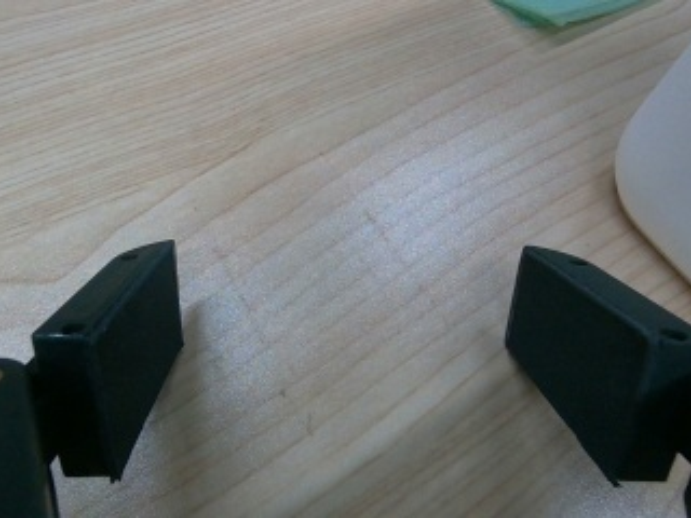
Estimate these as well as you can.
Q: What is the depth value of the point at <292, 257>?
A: 113 mm
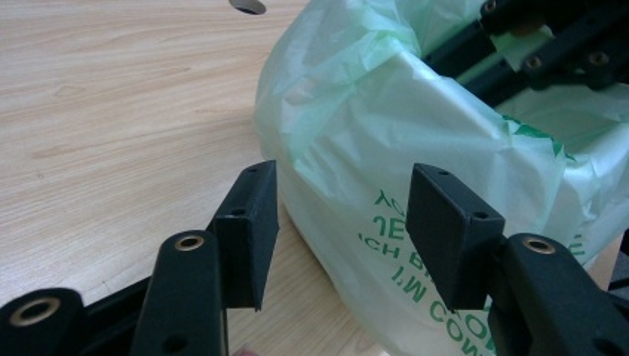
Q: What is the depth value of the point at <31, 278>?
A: 172 mm
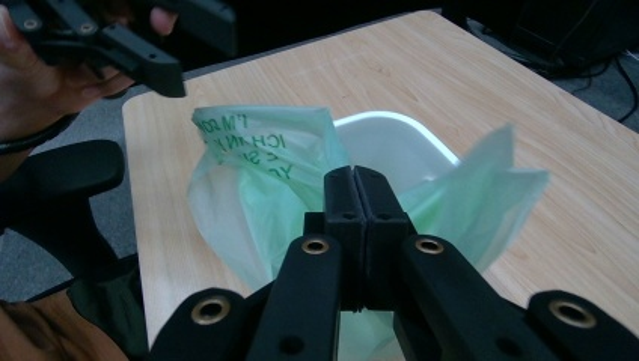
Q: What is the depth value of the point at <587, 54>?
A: 1338 mm
